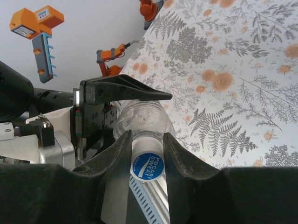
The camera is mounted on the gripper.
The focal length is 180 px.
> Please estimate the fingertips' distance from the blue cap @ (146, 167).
Roughly 1.0 inches.
